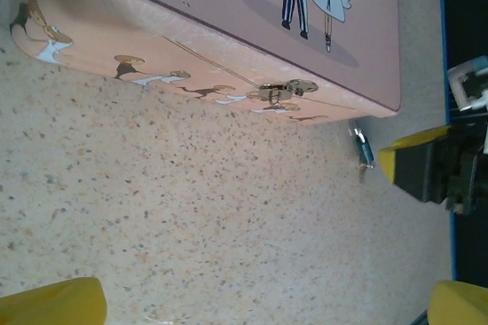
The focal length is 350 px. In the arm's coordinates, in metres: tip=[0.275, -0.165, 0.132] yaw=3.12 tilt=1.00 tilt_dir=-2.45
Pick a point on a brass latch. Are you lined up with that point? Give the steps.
Brass latch: at (283, 91)
Going straight down, the gripper lands at: (83, 254)
Error right in the picture ≈ 0.084 m
Error up in the picture ≈ 0.094 m
Picture right, in the arm's axes = (cos(yaw), sin(yaw)) = (cos(3.12), sin(3.12)) = (-1.000, 0.022)
Picture up, in the arm's axes = (-sin(yaw), cos(yaw)) = (-0.022, -1.000)
Move = error right · picture right + error up · picture up = 0.084 · (-1.000, 0.022) + 0.094 · (-0.022, -1.000) = (-0.086, -0.092) m
Goal = tip + move = (0.275, -0.165) + (-0.086, -0.092) = (0.189, -0.257) m
Length of the move = √((-0.086)² + (-0.092)²) = 0.126 m
Lined up (within 0.02 m)? 0.126 ≥ 0.02, so no
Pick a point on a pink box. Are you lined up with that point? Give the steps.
Pink box: at (243, 11)
Going straight down, the gripper lands at: (83, 254)
Error right in the picture ≈ 0.024 m
Error up in the picture ≈ 0.107 m
Picture right, in the arm's axes = (cos(yaw), sin(yaw)) = (cos(3.12), sin(3.12)) = (-1.000, 0.022)
Picture up, in the arm's axes = (-sin(yaw), cos(yaw)) = (-0.022, -1.000)
Move = error right · picture right + error up · picture up = 0.024 · (-1.000, 0.022) + 0.107 · (-0.022, -1.000) = (-0.026, -0.106) m
Goal = tip + move = (0.275, -0.165) + (-0.026, -0.106) = (0.249, -0.271) m
Length of the move = √((-0.026)² + (-0.106)²) = 0.109 m
Lined up (within 0.02 m)? 0.109 ≥ 0.02, so no
